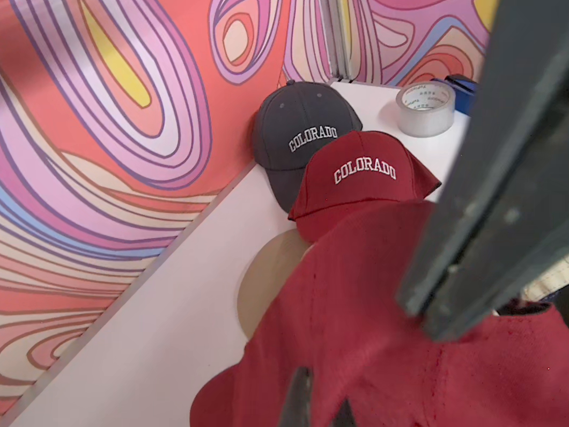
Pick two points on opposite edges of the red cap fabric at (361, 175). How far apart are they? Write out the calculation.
Physical size: about 17.1 cm
Edges: (295, 201), (412, 155)
Size in pixels = sqrt((412 - 295)^2 + (201 - 155)^2) = 126 px
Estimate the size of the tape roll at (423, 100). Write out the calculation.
Physical size: about 9.1 cm
Edges: (398, 110), (454, 107)
Size in pixels = sqrt((454 - 398)^2 + (110 - 107)^2) = 56 px
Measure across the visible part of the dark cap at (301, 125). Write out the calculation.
Physical size: about 16.7 cm
Edges: (265, 168), (334, 89)
Size in pixels = sqrt((334 - 265)^2 + (168 - 89)^2) = 105 px
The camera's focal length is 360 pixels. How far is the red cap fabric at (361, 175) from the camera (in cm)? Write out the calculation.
Depth = focal length * physical size / size in pixels = 360 * 17.1 / 126 = 48.9 cm
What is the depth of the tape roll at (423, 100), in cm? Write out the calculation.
Depth = focal length * physical size / size in pixels = 360 * 9.1 / 56 = 58.5 cm
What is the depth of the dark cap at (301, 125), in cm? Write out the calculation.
Depth = focal length * physical size / size in pixels = 360 * 16.7 / 105 = 57.3 cm
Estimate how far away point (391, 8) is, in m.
0.729
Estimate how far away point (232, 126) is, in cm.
64.7
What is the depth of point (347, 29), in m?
0.817
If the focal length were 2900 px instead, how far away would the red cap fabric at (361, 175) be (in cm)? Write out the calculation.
Depth = focal length * physical size / size in pixels = 2900 * 17.1 / 126 = 393.6 cm
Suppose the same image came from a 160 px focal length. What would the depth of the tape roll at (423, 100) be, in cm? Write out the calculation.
Depth = focal length * physical size / size in pixels = 160 * 9.1 / 56 = 26.0 cm
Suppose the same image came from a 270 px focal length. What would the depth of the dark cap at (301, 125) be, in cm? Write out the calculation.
Depth = focal length * physical size / size in pixels = 270 * 16.7 / 105 = 42.9 cm
